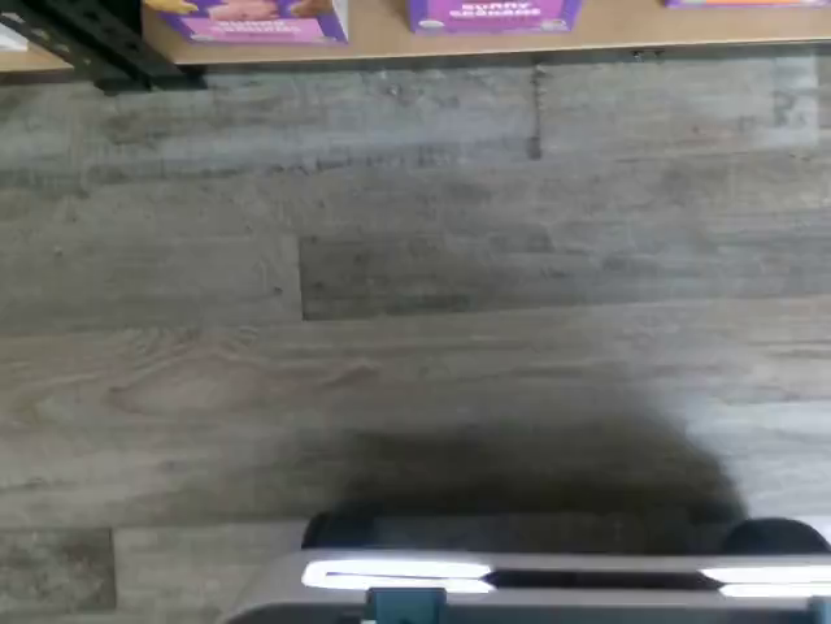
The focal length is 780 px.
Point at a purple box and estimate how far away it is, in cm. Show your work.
Pixel: (203, 20)
Edge pixels: (166, 22), (347, 22)
Size in the image = 347 - 166 = 181 px
True size ≈ 14.1 cm
Distance = focal length × true size / size in the image = 780 × 14.1 / 181 = 60.8 cm
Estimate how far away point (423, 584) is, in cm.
44.4
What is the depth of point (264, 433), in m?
0.774
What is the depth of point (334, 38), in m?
0.659
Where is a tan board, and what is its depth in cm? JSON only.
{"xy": [610, 22], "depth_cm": 67.9}
